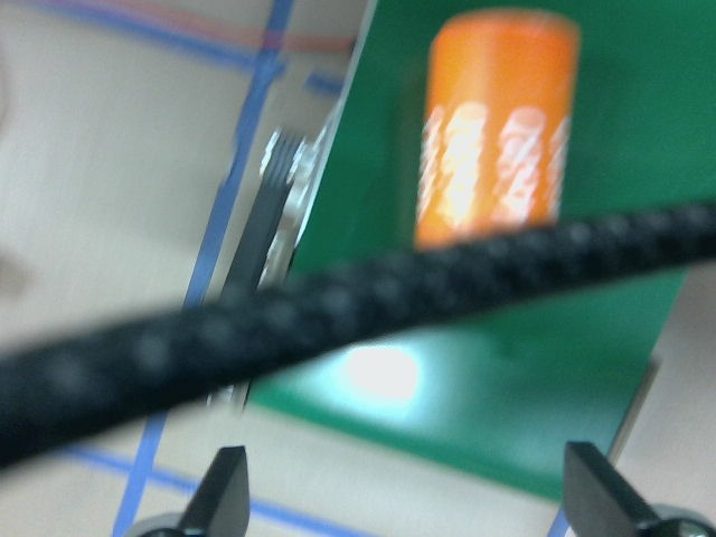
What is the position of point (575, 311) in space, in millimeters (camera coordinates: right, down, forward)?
(86, 17, 209)

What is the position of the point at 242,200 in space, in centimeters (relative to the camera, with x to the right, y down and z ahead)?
(-6.3, -3.7, 27.4)

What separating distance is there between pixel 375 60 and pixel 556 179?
0.262 feet

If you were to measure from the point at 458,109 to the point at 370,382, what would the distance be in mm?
111

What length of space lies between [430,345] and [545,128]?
9.3 cm

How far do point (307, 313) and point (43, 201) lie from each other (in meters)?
0.18

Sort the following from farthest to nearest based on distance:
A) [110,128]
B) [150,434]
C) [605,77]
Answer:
[150,434] > [110,128] > [605,77]

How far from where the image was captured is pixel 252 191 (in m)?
0.27

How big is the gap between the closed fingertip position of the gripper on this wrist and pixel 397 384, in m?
0.06

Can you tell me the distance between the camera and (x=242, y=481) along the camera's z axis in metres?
0.14

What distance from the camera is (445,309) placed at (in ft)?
0.61

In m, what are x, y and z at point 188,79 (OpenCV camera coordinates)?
(-0.088, -0.097, 0.264)

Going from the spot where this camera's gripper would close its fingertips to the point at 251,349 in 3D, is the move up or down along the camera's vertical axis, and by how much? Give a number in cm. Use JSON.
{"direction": "up", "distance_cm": 3.0}

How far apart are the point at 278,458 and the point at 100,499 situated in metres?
0.11

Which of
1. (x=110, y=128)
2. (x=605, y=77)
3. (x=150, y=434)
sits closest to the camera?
(x=605, y=77)

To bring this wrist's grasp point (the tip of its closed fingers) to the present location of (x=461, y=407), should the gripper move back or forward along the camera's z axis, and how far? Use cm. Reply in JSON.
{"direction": "forward", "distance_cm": 5.5}

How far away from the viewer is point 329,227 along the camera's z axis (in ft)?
0.67

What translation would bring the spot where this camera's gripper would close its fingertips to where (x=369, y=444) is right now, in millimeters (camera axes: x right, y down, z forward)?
(-9, 16, 60)

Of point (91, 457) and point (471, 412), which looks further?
point (91, 457)

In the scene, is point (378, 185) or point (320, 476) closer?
point (378, 185)

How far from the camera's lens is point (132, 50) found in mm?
262

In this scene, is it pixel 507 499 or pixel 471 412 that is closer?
pixel 471 412

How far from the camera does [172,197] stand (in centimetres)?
27.3

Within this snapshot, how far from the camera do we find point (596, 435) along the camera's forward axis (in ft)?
0.71

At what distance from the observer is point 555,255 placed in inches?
7.37

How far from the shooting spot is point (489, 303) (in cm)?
18.7

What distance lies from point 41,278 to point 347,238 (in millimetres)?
182
